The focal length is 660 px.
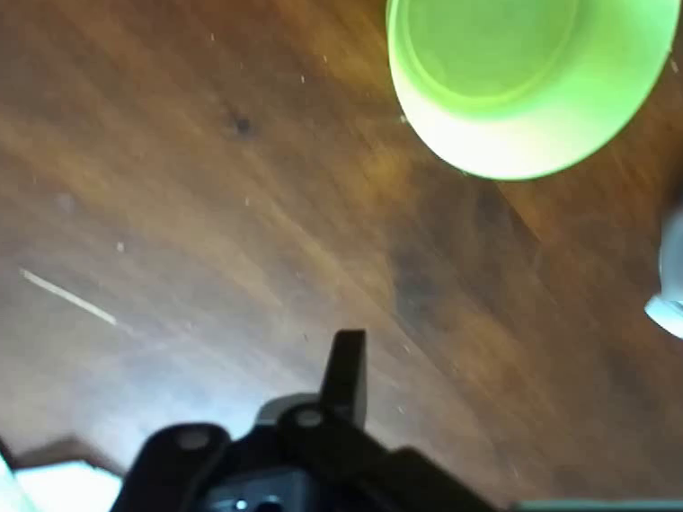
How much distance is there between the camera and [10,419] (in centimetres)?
34.3

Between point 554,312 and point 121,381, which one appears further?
point 554,312

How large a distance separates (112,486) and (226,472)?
11.95 inches

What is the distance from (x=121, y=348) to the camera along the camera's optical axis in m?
0.338

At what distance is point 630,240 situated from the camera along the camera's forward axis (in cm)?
38.0

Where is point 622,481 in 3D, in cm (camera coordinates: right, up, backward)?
(22.6, -18.2, -50.5)

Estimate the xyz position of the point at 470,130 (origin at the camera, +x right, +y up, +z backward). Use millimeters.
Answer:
(60, 58, -302)

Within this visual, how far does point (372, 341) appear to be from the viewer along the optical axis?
373 millimetres

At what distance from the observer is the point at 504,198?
1.132 feet

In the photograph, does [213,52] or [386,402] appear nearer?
[213,52]

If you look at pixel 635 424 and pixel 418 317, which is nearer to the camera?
pixel 418 317

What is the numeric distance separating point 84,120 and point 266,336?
138mm

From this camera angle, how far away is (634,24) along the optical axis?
0.260 metres

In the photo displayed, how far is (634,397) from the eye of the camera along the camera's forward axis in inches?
17.96

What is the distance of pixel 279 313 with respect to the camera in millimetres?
349

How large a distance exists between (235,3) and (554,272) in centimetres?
22.7

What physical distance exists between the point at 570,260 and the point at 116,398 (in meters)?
0.261
